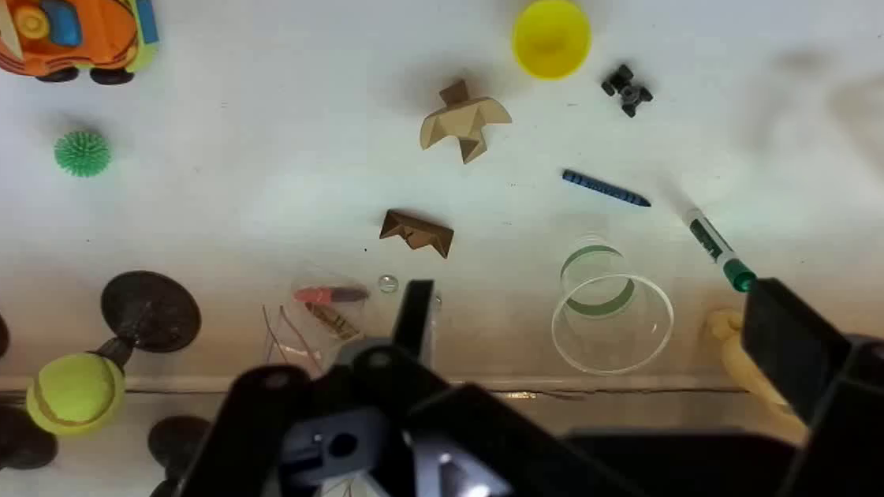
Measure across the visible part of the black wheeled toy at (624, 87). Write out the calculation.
Actual size: about 3.6 cm
Endpoints: (611, 72), (640, 104)
Size in pixels = sqrt((640 - 611)^2 + (104 - 72)^2) = 43 px
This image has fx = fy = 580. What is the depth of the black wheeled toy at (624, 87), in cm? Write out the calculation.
Distance = focal length * actual size / size in pixels = 580 * 3.6 / 43 = 48.6 cm
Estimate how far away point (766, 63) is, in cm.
46.9
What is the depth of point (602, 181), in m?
0.512
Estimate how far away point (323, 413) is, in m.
0.110
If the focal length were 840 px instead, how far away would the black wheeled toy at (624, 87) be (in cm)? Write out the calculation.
Distance = focal length * actual size / size in pixels = 840 * 3.6 / 43 = 70.3 cm
